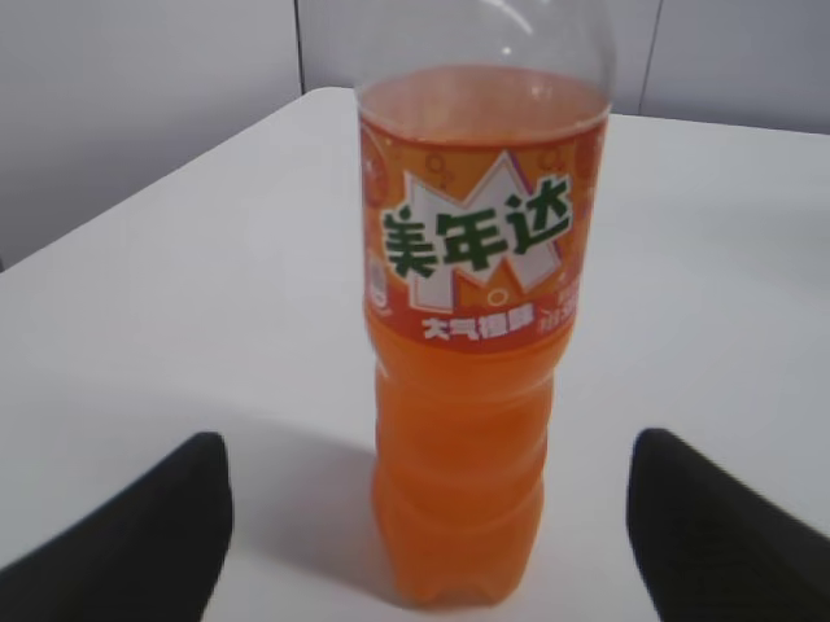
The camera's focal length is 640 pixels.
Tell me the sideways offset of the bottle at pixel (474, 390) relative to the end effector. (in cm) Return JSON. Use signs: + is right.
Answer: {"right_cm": 1.3}
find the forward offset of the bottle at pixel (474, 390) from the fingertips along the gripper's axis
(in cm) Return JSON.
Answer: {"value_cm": 4.4}
